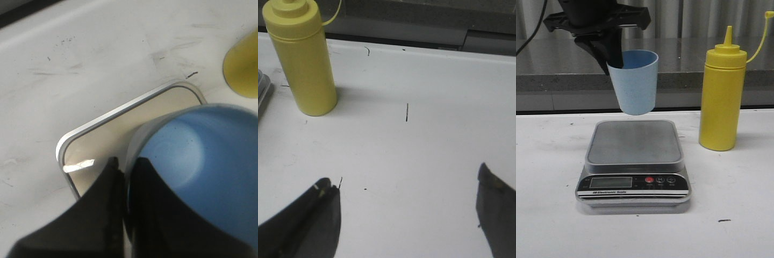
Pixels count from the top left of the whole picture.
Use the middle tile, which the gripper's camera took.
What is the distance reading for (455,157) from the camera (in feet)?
1.265

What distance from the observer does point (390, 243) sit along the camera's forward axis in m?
0.318

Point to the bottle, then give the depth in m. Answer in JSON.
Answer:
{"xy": [304, 59], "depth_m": 0.322}

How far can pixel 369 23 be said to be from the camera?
1.641ft

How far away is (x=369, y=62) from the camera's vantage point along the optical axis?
0.493m

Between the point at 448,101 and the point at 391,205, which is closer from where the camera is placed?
the point at 391,205

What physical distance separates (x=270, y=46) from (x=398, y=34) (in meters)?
0.242

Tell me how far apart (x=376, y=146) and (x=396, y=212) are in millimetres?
101

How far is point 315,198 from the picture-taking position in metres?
0.093

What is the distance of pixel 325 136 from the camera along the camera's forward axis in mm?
399

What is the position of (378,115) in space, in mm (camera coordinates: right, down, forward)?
(-13, -21, 425)

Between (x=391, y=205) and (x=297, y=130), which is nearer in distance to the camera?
(x=391, y=205)

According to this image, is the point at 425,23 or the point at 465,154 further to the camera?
the point at 425,23

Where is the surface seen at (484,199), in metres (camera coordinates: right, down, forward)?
(0.038, 0.028, 0.104)

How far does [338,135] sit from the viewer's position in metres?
0.401

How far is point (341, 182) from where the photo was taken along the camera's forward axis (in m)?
0.360

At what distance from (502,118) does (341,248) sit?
0.309 metres

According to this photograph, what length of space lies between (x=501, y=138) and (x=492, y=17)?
21.1cm
